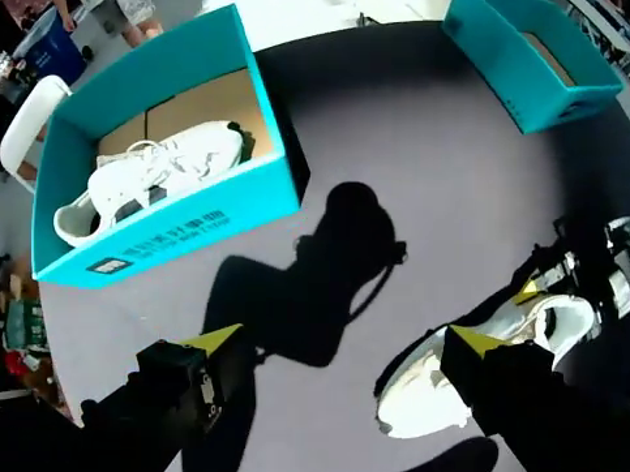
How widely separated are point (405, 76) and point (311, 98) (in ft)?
0.56

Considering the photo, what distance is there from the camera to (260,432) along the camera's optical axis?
0.29m

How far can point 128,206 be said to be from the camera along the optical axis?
27.5 centimetres

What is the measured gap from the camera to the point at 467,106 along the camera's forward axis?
14.96 inches

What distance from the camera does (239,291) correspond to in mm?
337

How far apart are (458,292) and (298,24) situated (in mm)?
1508

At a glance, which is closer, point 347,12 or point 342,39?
point 342,39

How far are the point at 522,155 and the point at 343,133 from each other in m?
0.31

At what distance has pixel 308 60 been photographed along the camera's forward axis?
1.355 ft

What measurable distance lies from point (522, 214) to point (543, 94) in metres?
0.20

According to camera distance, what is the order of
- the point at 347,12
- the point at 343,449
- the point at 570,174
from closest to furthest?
the point at 343,449, the point at 570,174, the point at 347,12

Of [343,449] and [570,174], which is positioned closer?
[343,449]

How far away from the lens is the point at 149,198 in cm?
28.7

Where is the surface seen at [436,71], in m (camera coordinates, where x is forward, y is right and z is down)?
(0.399, 0.212, -0.299)

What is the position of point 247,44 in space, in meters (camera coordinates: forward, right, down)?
(0.252, -0.084, -0.213)

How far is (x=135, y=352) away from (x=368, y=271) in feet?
1.20

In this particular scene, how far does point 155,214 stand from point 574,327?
0.47m

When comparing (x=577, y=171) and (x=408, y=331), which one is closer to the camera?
(x=408, y=331)

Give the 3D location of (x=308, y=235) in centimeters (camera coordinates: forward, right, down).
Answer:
(34.7, -0.8, -0.1)

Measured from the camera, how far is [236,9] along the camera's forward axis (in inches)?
10.84

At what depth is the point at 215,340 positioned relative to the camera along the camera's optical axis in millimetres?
91

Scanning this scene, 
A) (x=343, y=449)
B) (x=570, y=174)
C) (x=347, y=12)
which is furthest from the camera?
(x=347, y=12)

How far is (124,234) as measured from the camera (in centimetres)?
22.5
